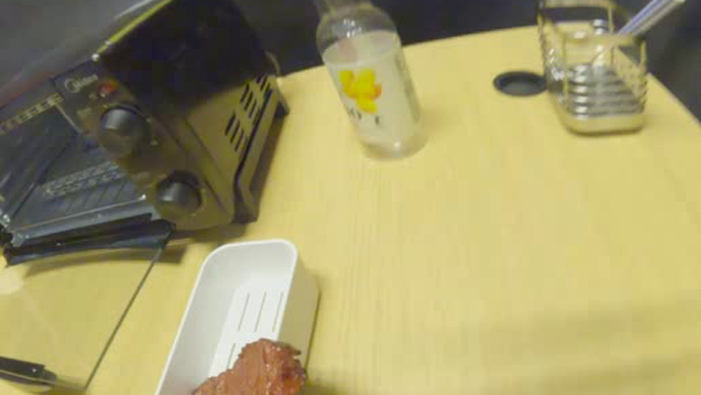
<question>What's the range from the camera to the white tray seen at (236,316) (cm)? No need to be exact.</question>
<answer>26</answer>
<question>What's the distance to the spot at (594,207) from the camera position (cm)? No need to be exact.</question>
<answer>27</answer>
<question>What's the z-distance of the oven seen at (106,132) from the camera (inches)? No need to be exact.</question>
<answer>9</answer>
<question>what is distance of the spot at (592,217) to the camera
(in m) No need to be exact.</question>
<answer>0.27</answer>
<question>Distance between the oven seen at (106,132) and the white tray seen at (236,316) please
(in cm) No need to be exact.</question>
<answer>16</answer>
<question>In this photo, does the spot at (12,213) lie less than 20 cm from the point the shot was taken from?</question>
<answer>no</answer>
